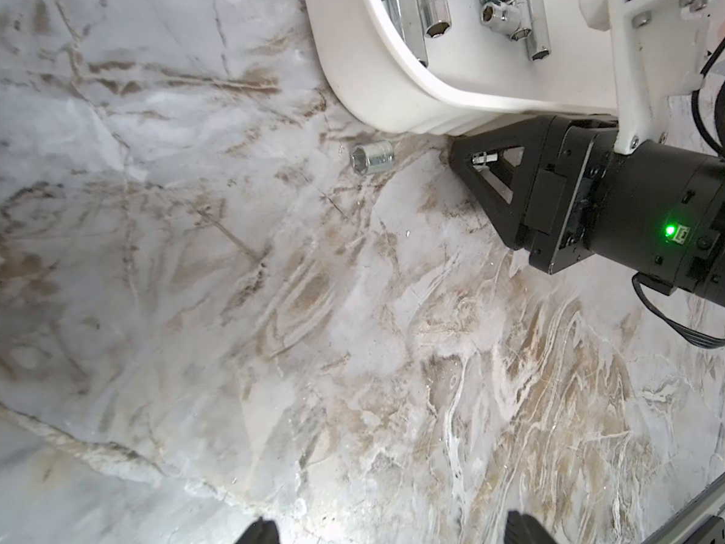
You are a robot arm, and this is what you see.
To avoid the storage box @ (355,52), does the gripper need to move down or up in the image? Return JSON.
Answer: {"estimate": "down"}
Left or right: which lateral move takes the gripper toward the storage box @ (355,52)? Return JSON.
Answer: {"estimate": "left"}
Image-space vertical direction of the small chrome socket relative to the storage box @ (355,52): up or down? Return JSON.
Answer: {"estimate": "down"}
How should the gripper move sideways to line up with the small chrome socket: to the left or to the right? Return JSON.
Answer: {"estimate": "left"}
